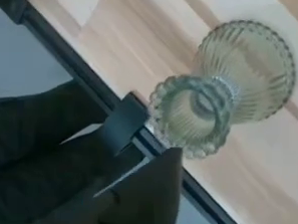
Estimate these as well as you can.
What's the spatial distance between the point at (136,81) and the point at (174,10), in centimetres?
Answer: about 6.3 cm
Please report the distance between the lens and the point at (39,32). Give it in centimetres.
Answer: about 28.5 cm
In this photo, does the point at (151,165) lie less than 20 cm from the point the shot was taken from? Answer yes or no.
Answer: yes
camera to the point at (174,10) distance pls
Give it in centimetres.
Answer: about 21.8 cm
